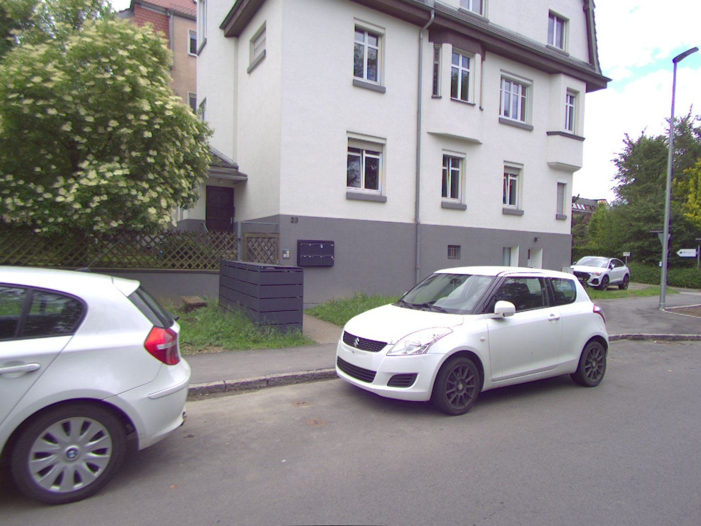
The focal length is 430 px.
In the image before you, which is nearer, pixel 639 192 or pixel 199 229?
pixel 199 229

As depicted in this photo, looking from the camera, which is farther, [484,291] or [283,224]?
[283,224]

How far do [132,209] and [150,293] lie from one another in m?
2.39

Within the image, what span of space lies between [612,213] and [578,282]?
62.0 ft

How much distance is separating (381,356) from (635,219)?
3457 centimetres

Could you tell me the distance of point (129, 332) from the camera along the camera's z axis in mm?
3058

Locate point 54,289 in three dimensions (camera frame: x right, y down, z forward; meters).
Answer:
(-6.41, 0.55, 9.16)

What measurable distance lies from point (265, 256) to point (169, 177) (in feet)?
9.97

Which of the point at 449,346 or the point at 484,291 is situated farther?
the point at 484,291

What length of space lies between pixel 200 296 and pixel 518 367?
27.1 ft

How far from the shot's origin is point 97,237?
27.6 ft

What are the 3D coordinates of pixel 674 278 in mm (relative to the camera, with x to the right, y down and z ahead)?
(20846, 983, 28294)

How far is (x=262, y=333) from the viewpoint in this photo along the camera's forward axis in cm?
726

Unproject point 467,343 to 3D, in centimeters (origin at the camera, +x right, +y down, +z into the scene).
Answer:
(123, 82, 458)

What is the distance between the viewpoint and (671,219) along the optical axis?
29.3 metres

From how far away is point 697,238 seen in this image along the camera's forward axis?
27409 millimetres

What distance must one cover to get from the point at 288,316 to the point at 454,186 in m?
12.2

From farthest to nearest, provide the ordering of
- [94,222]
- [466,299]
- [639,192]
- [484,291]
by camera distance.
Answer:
[639,192] → [94,222] → [466,299] → [484,291]

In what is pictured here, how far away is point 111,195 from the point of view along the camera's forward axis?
8.26m

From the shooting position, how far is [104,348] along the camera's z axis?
2880 mm

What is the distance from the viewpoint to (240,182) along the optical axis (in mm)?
14903

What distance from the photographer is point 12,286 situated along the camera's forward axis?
28.8 ft

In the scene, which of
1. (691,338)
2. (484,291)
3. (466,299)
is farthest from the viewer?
(691,338)
